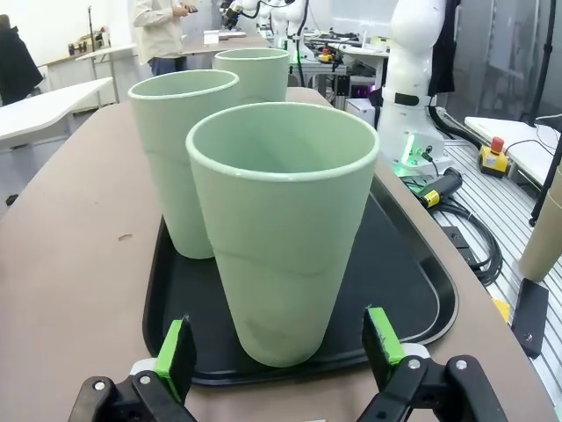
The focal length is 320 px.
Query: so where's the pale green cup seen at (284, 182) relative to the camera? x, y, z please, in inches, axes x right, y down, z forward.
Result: (0.0, -0.4, 4.1)
